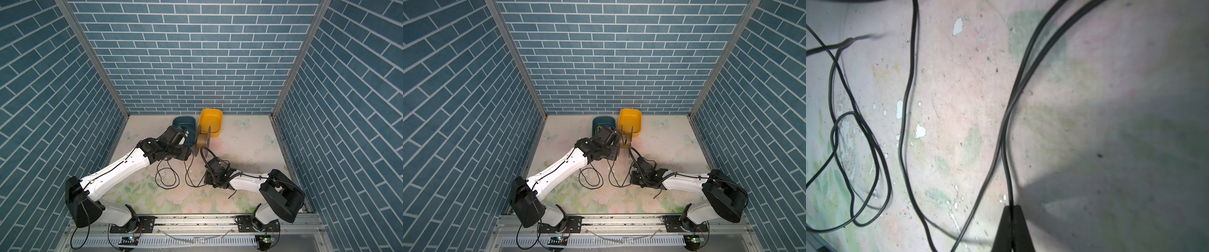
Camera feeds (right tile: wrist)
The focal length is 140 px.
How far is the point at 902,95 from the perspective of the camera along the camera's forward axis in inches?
5.73

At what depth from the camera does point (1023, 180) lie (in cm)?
9.8

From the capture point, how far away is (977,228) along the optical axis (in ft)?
0.394

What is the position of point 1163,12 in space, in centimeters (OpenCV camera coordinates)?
(6.8, -5.0, 6.3)

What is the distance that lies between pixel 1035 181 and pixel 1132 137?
2.29 inches

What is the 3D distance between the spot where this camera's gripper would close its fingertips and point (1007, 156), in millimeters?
35

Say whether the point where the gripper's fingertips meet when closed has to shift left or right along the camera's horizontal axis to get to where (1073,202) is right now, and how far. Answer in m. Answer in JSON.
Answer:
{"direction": "right", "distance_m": 0.039}

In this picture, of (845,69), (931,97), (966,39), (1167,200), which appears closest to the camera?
(1167,200)

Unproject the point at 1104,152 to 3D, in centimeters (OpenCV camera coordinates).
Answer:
(5.1, 1.0, 7.7)

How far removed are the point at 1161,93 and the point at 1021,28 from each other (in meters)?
0.080

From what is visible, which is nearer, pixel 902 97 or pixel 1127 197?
pixel 1127 197

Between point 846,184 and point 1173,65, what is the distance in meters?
0.375

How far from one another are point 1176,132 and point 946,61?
0.492 ft

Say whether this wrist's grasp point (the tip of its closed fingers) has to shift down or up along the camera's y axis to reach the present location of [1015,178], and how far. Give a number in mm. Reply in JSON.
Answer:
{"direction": "up", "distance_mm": 20}

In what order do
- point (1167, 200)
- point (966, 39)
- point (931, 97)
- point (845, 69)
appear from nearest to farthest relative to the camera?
point (1167, 200) < point (966, 39) < point (931, 97) < point (845, 69)

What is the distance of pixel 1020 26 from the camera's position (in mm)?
89

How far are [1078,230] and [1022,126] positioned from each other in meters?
0.068

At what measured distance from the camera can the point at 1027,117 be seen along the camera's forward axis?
0.093 m

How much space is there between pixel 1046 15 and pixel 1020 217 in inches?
4.33

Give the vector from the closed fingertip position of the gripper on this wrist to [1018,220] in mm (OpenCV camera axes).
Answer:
(5, -5, -16)

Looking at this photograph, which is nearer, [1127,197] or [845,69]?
[1127,197]

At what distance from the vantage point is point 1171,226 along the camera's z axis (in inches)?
2.69

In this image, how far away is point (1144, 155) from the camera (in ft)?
0.230

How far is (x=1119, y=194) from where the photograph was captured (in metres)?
0.076

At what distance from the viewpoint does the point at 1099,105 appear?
76 millimetres

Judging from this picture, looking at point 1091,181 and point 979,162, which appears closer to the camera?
point 1091,181

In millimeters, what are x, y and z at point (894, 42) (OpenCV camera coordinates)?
(-117, -84, 143)
